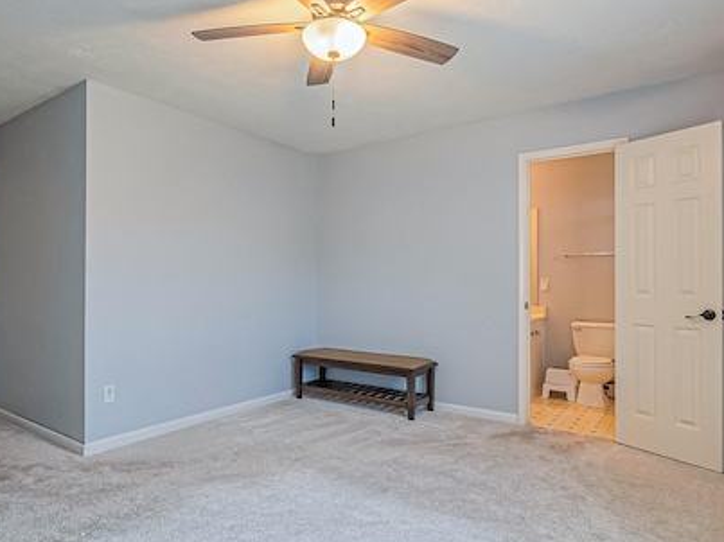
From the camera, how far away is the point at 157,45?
2.73 metres

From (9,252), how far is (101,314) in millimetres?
1295

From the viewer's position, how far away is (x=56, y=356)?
3.42 metres

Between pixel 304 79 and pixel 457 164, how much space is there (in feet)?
5.48

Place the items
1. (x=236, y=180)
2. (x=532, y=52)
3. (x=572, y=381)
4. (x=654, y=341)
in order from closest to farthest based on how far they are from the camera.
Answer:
(x=532, y=52) < (x=654, y=341) < (x=236, y=180) < (x=572, y=381)

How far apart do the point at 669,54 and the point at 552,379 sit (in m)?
3.08

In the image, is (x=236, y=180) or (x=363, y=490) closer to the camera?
(x=363, y=490)

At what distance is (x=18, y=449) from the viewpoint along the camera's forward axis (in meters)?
3.25

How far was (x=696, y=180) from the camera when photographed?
11.3 feet

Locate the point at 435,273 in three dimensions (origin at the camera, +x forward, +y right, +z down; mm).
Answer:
(4632, 590, 18)

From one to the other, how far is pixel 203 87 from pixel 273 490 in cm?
246

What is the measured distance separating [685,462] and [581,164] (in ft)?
9.51

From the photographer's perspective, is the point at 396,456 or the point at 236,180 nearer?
the point at 396,456

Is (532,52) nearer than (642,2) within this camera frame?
No

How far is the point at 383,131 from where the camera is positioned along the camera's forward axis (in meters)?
4.55

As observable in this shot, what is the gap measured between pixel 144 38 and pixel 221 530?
2.41 meters

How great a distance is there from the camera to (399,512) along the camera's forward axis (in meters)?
2.62

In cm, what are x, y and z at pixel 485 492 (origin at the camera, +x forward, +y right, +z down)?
(290, 61, 113)

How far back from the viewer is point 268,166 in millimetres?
4709

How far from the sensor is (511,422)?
13.9 feet

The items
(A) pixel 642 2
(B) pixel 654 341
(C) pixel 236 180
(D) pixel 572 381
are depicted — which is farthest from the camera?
(D) pixel 572 381

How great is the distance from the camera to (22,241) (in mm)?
3761

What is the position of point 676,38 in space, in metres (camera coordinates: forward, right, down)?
(2.96, 1.59, -1.20)
